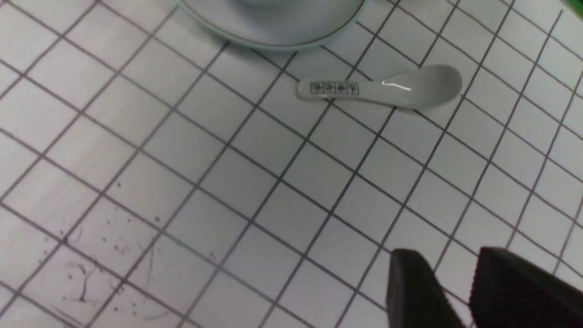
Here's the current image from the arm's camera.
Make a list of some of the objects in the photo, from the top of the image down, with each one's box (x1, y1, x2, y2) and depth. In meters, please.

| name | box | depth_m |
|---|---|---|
| white plate | [177, 0, 368, 51] | 0.337 |
| white ceramic spoon | [297, 65, 462, 110] | 0.344 |

